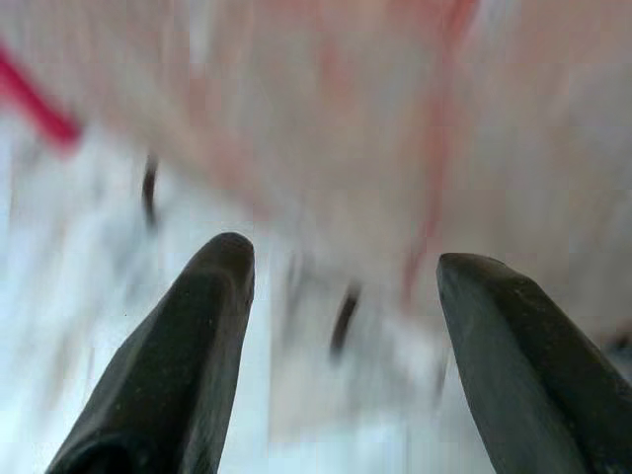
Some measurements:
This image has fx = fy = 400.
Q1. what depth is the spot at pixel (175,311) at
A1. Depth: 6.5 cm.

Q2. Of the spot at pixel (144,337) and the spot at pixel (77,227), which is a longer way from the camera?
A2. the spot at pixel (77,227)

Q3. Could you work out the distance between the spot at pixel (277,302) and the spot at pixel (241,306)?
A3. Just about 71.2 cm.

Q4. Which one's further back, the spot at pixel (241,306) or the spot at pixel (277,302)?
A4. The spot at pixel (277,302) lies farther out.

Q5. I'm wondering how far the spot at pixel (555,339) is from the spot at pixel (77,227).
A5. Looks like 99.5 cm.

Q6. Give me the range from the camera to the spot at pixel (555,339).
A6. I'd estimate 6.3 cm.

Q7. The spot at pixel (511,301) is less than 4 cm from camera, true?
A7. No.

